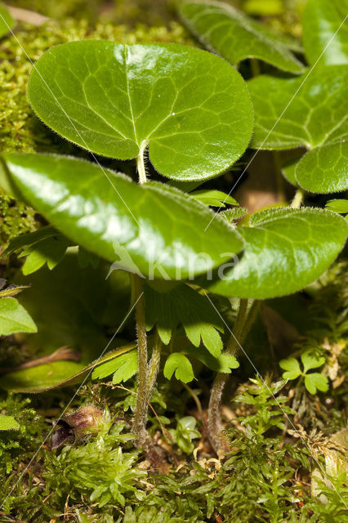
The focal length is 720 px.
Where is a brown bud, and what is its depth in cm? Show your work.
Location: (75, 426)
Edges: (51, 443), (98, 409)
Apparent size = sqrt((98 - 51)^2 + (443 - 409)^2) = 58 px
Real size ≈ 1.6 cm
Distance from the camera = focal length * real size / apparent size = 720 * 1.6 / 58 = 19.9 cm
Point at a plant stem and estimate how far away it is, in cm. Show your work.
Location: (142, 364)
Edges: (136, 274), (140, 443)
Apparent size = sqrt((140 - 136)^2 + (443 - 274)^2) = 169 px
Real size ≈ 4.4 cm
Distance from the camera = focal length * real size / apparent size = 720 * 4.4 / 169 = 18.7 cm
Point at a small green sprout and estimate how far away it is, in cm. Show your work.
Location: (307, 366)
Edges: (282, 359), (327, 385)
Apparent size = sqrt((327 - 282)^2 + (385 - 359)^2) = 52 px
Real size ≈ 1.5 cm
Distance from the camera = focal length * real size / apparent size = 720 * 1.5 / 52 = 20.8 cm
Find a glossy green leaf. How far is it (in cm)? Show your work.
Location: (146, 104)
Edges: (30, 78), (251, 128)
Apparent size = sqrt((251 - 30)^2 + (128 - 78)^2) = 227 px
Real size ≈ 6.2 cm
Distance from the camera = focal length * real size / apparent size = 720 * 6.2 / 227 = 19.7 cm
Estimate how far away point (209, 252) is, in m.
0.155
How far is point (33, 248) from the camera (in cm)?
18.7
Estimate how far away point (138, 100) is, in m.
0.199
